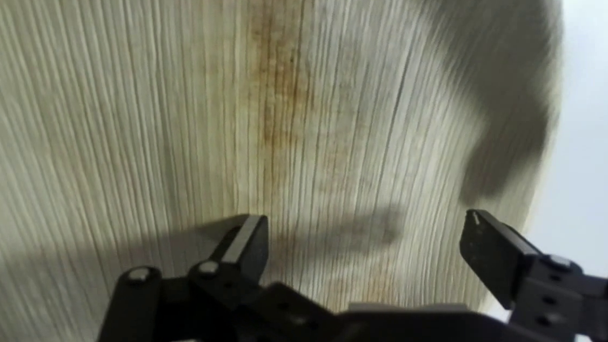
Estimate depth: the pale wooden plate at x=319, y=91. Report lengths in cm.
I'd estimate 14.0 cm.
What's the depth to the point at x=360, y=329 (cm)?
8.0 cm, roughly.
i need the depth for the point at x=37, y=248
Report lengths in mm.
The camera is 128 mm from the point at x=37, y=248.
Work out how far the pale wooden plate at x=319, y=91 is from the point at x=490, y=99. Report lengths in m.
It comes to 0.077 m.
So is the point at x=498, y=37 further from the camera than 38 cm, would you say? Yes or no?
no
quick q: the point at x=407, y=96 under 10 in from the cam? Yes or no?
yes
